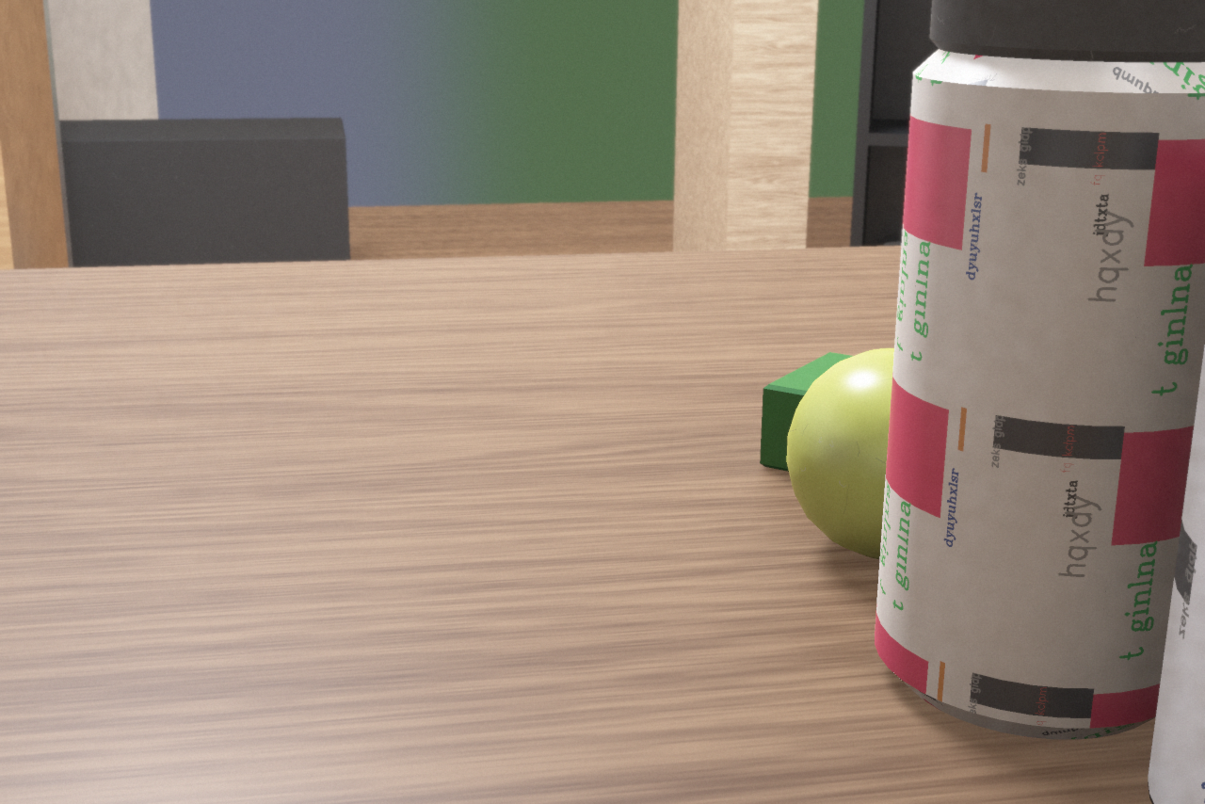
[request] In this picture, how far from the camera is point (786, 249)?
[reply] I'd say 819 millimetres.
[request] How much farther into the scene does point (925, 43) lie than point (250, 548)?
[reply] That's about 1586 millimetres.
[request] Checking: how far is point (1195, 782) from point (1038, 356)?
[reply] Approximately 81 millimetres.
